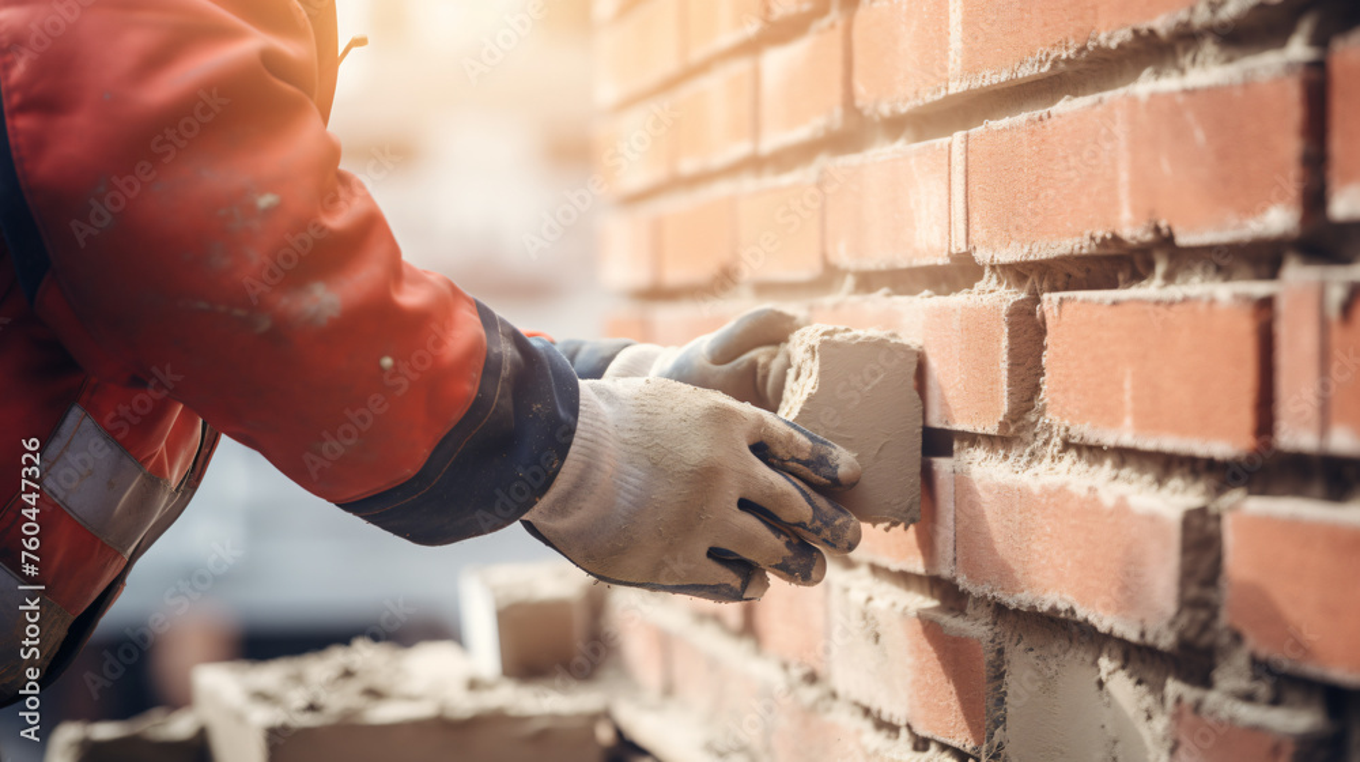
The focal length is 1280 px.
distance from camera to the surface at (966,4): 74.2 centimeters
the navy blue cuff band located at (490,446) camera range: 69.9 centimeters
the surface at (611,440) range from camera: 73.7 centimeters
the mortar-covered brick located at (1147,170) camera range: 63.2 centimeters
greater camera distance (the white work glove located at (692,493), the surface at (204,253)): The white work glove located at (692,493)
